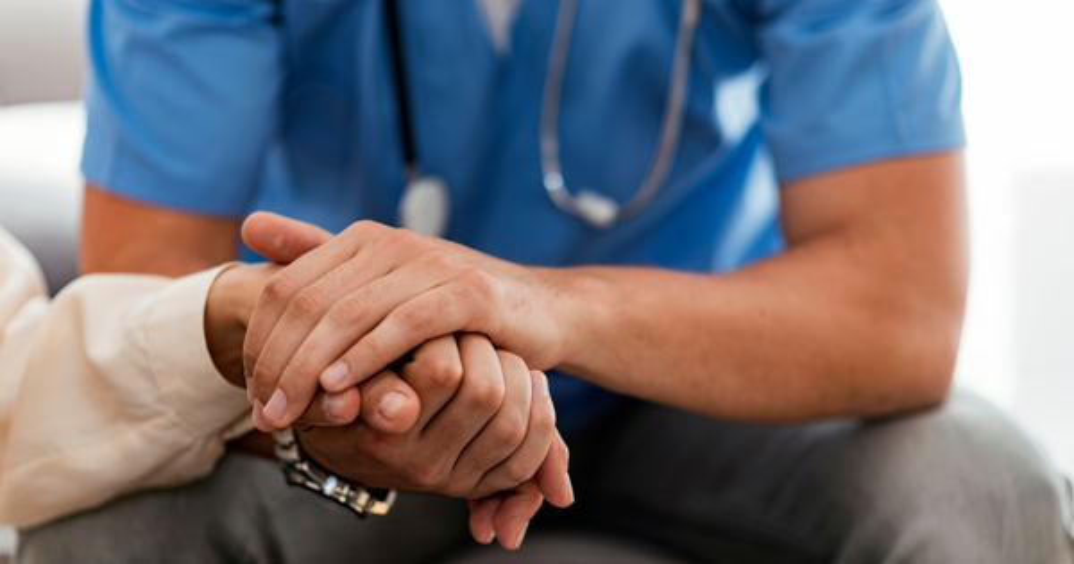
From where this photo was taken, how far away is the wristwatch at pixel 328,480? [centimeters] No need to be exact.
69
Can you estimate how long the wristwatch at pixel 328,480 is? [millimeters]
77
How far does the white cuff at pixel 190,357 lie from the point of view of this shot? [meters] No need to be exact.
0.69
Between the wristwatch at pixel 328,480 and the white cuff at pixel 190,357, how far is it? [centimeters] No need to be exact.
10
